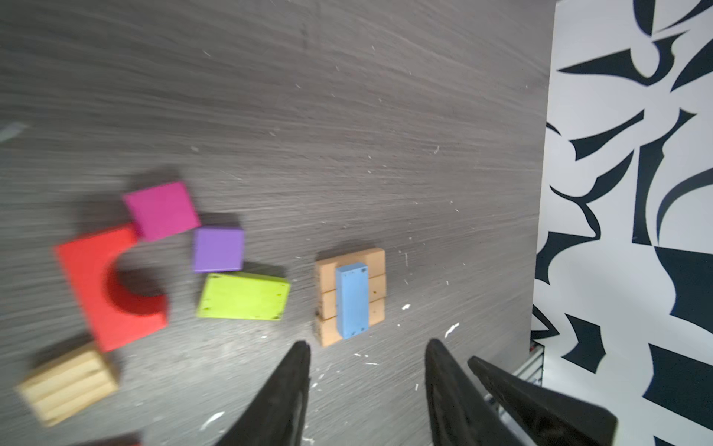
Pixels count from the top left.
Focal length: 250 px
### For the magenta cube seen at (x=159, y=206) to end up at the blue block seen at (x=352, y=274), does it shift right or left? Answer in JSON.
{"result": "right"}

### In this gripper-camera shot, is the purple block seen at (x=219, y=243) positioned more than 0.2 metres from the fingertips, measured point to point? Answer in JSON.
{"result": false}

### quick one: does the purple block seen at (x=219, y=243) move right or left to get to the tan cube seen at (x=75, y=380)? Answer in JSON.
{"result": "left"}

